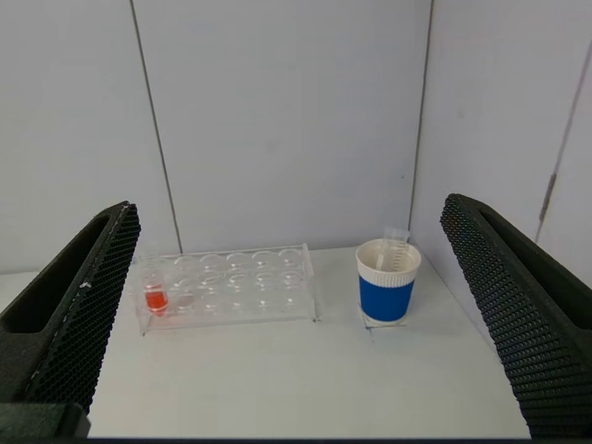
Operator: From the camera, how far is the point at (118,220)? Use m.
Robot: Looks like 0.108m.
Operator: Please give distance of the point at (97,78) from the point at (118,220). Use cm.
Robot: Looks like 52.6cm.
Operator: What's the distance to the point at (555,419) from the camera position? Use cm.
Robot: 8.1cm, roughly.
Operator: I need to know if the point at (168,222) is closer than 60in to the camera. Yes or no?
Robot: yes
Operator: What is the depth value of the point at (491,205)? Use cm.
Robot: It's 46.1cm away.
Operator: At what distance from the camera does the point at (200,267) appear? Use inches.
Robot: Maybe 25.4in.
